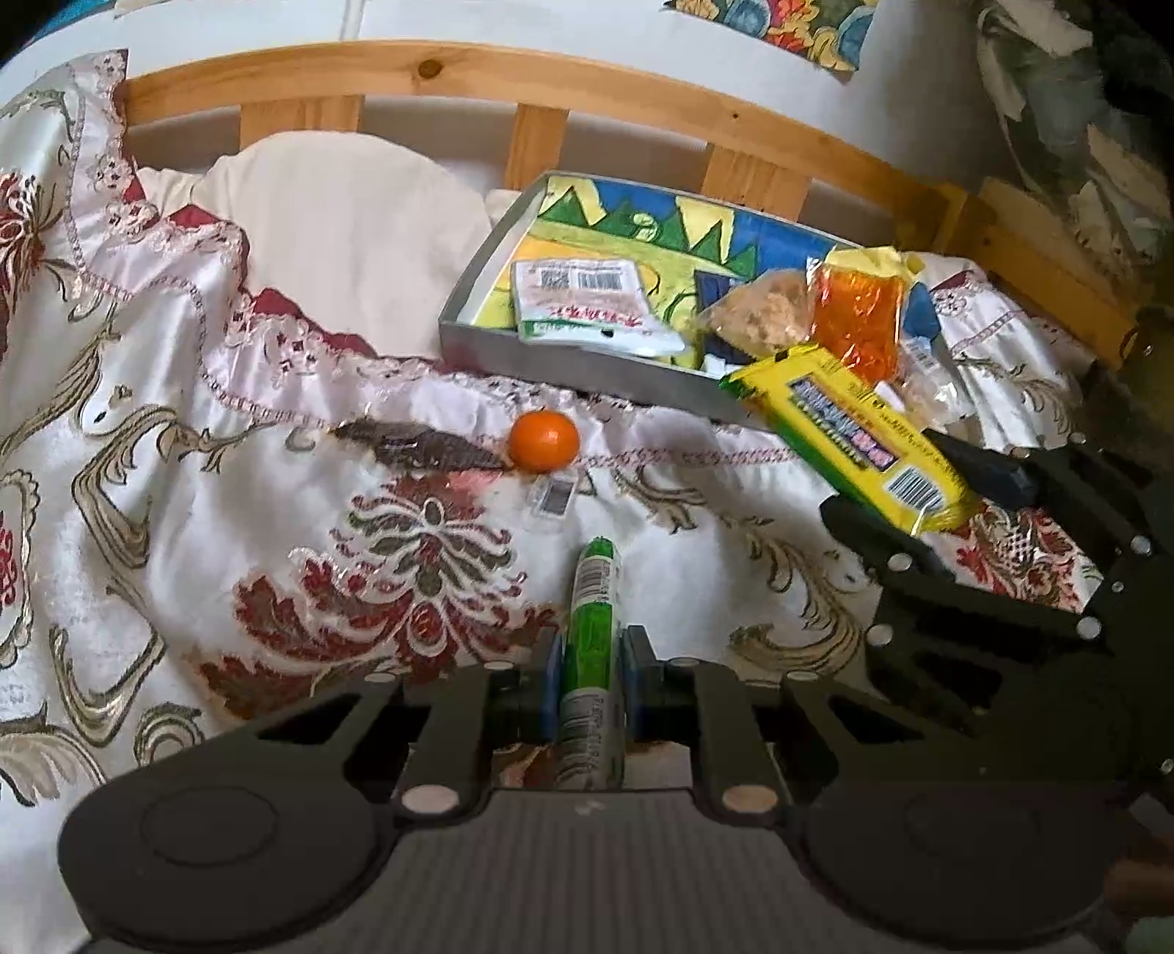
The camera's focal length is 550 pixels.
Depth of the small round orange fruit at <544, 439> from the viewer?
25 centimetres
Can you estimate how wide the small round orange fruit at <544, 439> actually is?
3 centimetres
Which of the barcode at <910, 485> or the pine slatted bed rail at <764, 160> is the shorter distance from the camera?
The barcode
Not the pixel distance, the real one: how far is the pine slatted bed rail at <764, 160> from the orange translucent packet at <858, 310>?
26 centimetres
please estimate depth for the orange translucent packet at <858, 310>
31 centimetres
